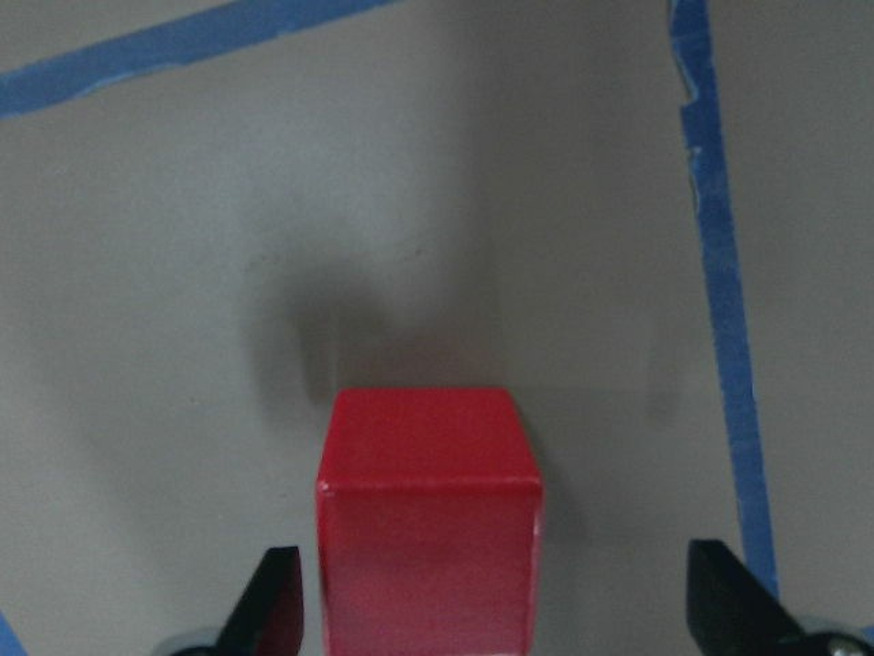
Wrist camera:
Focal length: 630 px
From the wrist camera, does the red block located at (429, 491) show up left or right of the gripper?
The red block located at (429, 491)? left.
